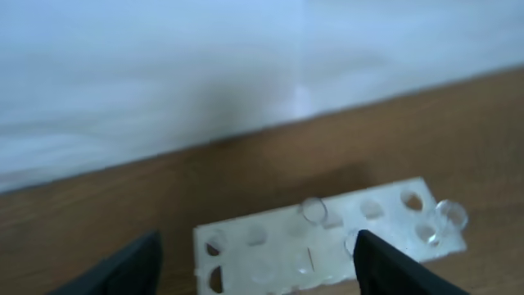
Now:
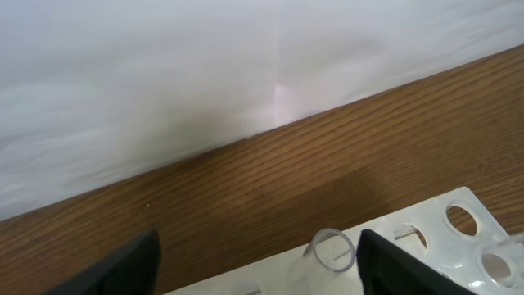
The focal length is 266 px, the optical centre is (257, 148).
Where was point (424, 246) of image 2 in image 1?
[381, 214]
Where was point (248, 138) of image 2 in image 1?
[272, 127]
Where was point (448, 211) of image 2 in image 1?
[403, 192]
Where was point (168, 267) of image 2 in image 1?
[205, 218]
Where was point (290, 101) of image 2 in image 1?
[308, 101]
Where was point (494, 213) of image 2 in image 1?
[460, 206]
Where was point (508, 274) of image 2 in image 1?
[433, 234]
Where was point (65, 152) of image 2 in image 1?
[138, 127]
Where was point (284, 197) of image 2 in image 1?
[295, 177]
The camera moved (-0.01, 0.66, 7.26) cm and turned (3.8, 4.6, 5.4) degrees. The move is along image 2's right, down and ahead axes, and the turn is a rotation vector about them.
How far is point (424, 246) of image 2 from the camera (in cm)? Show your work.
In image 1: (381, 214)
Lens distortion: small
With the camera's turn undone = (381, 214) rotated by (-3.8, -4.6, -5.4) degrees = (364, 220)
Disparity in x = 364 - 424 = -60 px
Pixels from centre = 364 - 257 = 107 px
Depth = (focal length * move right - pixels from centre * move ahead) / disparity = (266 * (-0.01) - 107 * 7.26) / (-60) = (-2.66 - 776.82) / (-60) = -779.48 / (-60) = 13.0 cm
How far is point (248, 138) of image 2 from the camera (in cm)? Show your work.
In image 1: (272, 127)
Lens distortion: small
With the camera's turn undone = (272, 127) rotated by (-3.8, -4.6, -5.4) degrees = (249, 144)
Disparity in y = 144 - 138 = 6 px, too small to triangulate
Depth by eye ≈ 28.8 cm
